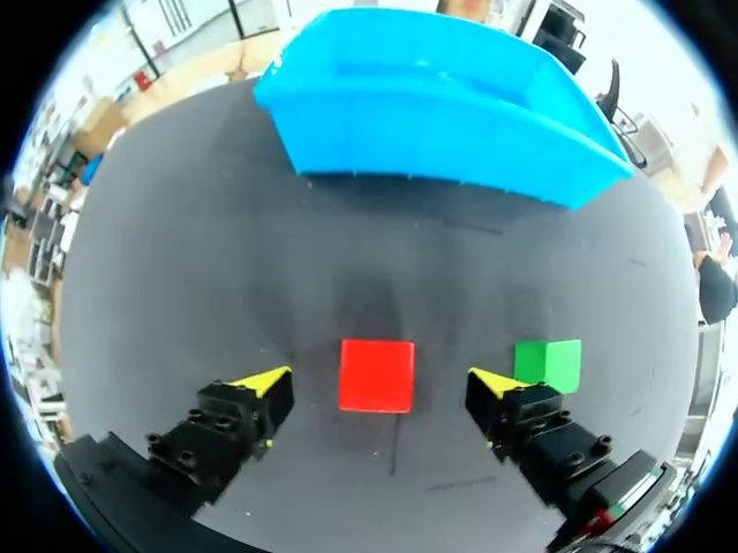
Set the gripper width for the red cube located at (377, 368): how wide is it? Roughly is fine. Answer: 3 centimeters
Quick one: depth of the green cube located at (551, 363)? Roughly is fine. Answer: 10 centimeters
